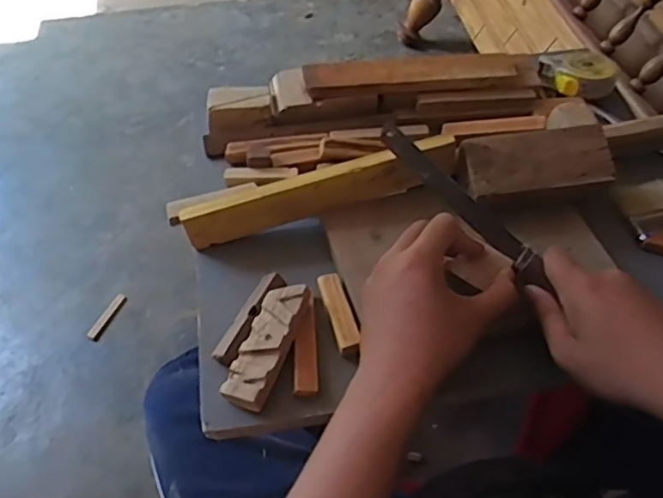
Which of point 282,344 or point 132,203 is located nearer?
point 282,344

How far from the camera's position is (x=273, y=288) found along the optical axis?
1.606 feet

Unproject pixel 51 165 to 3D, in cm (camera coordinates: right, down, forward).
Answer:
(-65.0, -19.4, 141.4)

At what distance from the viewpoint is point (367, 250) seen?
1.670 feet

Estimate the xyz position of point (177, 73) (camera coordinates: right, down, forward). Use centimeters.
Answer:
(-39.7, -45.1, 157.8)

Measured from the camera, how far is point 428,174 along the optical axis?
0.478m

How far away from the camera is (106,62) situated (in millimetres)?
1608

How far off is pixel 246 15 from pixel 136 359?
1101 millimetres

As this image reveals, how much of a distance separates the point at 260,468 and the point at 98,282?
2.373 ft

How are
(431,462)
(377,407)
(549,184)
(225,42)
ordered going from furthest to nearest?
(225,42) → (431,462) → (549,184) → (377,407)

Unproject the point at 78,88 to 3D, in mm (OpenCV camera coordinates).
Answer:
(-642, -407, 1553)

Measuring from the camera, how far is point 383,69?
62.1cm

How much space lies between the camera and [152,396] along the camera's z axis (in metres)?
0.722

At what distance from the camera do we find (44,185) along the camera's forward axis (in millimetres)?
1370

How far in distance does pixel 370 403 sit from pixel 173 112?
48.25 inches

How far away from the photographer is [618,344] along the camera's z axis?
37.9 centimetres

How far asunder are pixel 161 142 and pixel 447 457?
93.3cm

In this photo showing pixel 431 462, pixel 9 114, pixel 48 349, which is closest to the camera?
pixel 431 462

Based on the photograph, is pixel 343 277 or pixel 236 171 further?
pixel 236 171

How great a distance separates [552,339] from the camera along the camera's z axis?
1.358 ft

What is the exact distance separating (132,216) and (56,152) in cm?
32.9

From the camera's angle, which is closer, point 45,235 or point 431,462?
point 431,462

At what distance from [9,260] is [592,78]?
1.099 metres
